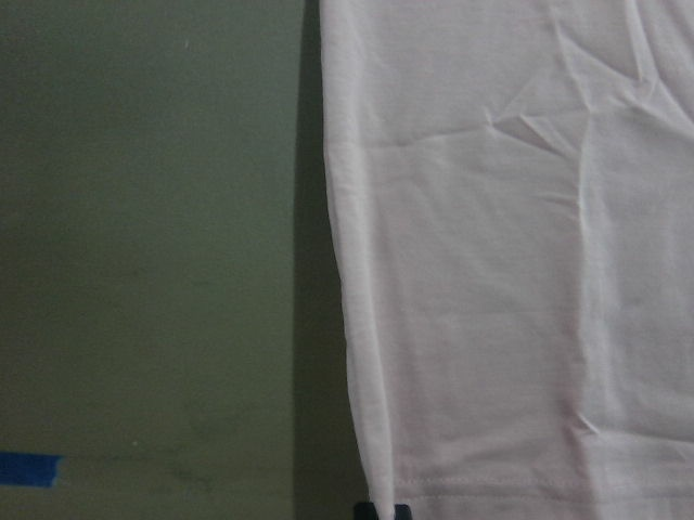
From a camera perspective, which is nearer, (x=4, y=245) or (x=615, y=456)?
(x=4, y=245)

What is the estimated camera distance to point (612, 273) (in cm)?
18.8

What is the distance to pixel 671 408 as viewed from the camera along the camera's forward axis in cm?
18.9

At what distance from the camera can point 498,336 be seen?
183 millimetres

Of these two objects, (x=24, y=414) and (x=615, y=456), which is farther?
(x=615, y=456)

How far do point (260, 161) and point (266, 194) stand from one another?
0.038 ft

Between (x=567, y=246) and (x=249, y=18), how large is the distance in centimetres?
14.1

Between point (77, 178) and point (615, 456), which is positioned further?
point (615, 456)

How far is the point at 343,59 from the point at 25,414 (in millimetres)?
160

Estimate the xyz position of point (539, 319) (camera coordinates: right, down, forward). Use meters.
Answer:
(0.070, 0.021, 0.185)

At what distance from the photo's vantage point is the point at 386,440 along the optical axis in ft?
0.530

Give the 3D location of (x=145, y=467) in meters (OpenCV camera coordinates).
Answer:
(-0.066, 0.067, 0.165)

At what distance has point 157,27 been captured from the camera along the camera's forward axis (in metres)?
0.172

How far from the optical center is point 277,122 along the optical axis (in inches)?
6.94

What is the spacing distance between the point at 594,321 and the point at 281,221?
120mm

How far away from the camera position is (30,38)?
167mm

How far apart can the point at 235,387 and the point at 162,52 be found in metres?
0.117

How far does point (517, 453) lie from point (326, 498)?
7.0 cm

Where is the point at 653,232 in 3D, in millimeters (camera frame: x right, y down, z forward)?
(117, -12, 192)

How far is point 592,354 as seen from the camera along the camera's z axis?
18.6 centimetres

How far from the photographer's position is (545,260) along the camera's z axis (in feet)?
0.610
